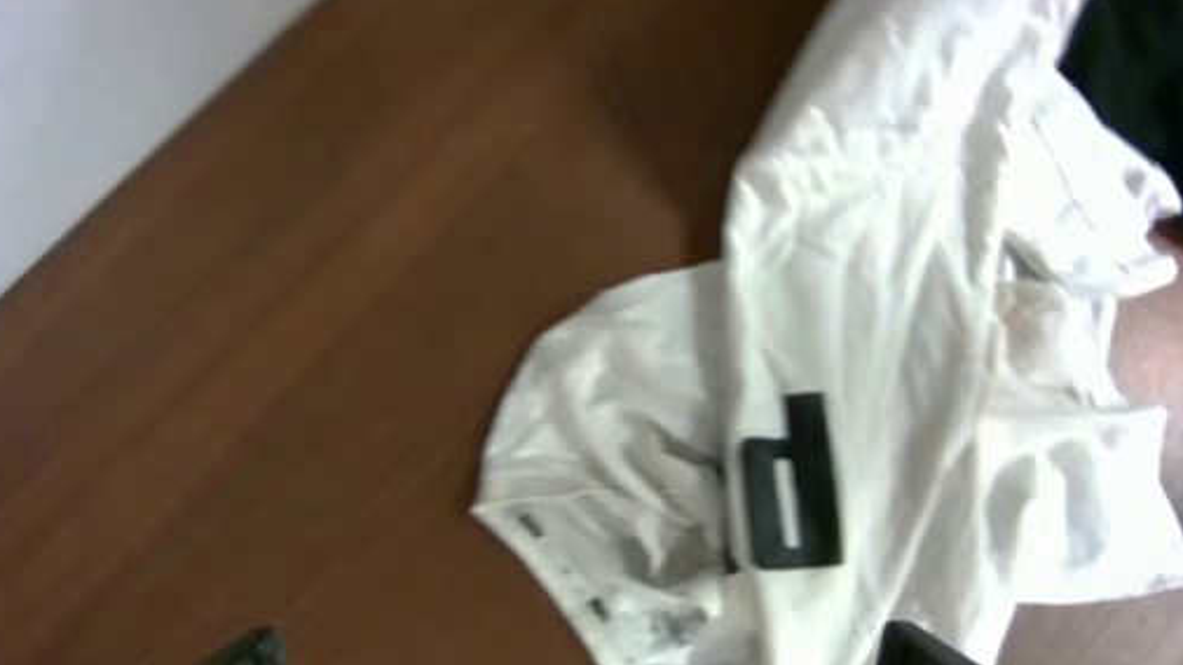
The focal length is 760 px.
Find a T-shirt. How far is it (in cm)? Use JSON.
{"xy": [823, 446], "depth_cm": 37.9}
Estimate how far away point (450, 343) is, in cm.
40.9
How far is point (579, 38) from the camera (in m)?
0.44
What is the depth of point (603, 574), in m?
0.39
